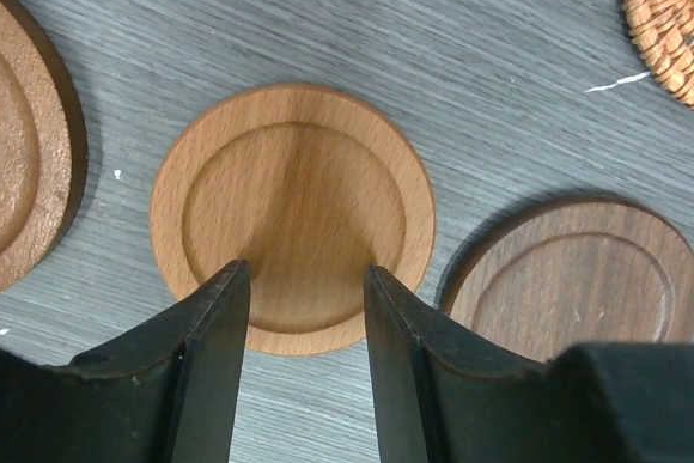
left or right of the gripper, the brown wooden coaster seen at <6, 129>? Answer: left
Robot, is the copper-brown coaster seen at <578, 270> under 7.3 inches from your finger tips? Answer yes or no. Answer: yes
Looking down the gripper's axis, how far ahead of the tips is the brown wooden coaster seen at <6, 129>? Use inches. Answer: approximately 0.8 inches
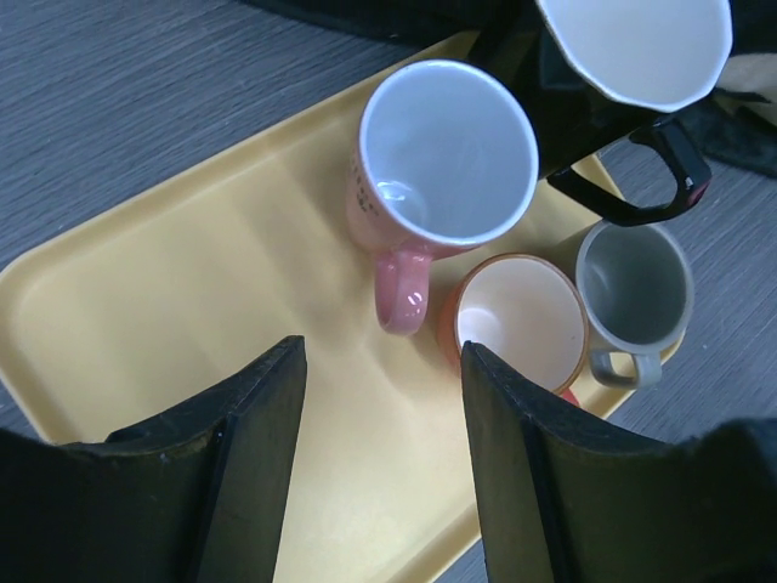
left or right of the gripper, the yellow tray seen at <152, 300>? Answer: left
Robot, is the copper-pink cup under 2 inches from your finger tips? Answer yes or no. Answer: no
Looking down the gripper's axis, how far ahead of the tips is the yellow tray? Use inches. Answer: approximately 2.0 inches
